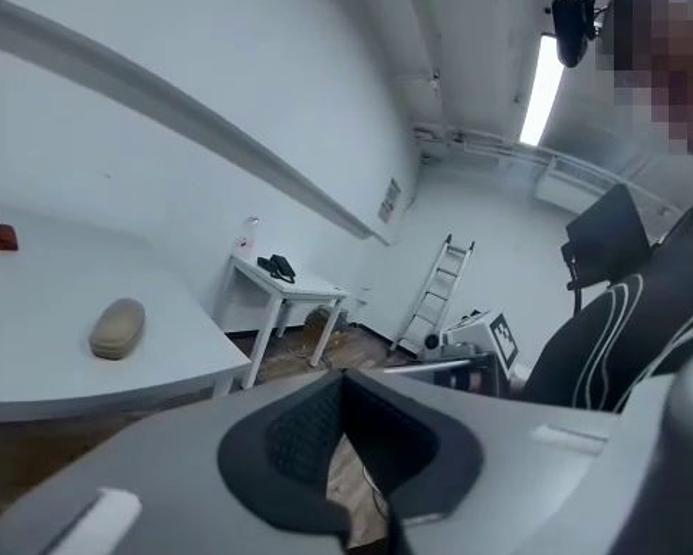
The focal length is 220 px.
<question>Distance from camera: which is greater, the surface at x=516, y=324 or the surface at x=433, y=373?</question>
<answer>The surface at x=516, y=324</answer>
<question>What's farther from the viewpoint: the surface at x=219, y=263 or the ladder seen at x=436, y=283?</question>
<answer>The ladder seen at x=436, y=283</answer>
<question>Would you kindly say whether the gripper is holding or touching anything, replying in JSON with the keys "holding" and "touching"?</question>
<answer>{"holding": null, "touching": null}</answer>
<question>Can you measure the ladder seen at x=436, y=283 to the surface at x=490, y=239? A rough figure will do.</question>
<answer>1.0 m</answer>
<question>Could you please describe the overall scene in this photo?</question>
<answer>This is a wide, distorted view of a room with pale walls, a wood-look floor and a bright strip light overhead. White tables stand on the left, a ladder leans against the far wall, and dark equipment with cables is on the right. Part of the top right corner is pixelated.</answer>
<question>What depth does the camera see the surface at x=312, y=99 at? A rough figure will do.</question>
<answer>1.2 m</answer>
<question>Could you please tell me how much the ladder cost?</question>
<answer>I'm sorry, but the photo can't show what the ladder cost.</answer>
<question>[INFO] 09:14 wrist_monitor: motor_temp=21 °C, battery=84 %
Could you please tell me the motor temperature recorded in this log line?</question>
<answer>21 °C</answer>
